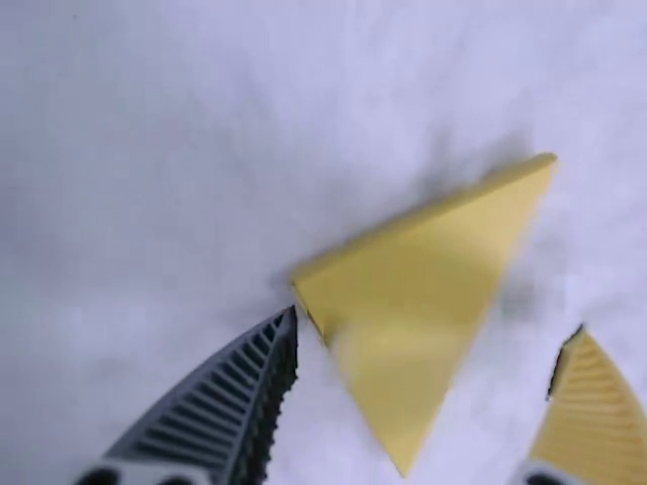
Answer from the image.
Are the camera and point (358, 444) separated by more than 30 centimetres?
Nope.

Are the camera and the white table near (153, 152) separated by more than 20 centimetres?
Nope.

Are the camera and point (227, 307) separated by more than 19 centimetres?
Nope.

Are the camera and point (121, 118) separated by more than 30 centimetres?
Nope.

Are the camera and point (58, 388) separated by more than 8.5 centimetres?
Yep.

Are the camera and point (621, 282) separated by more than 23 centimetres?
Nope.

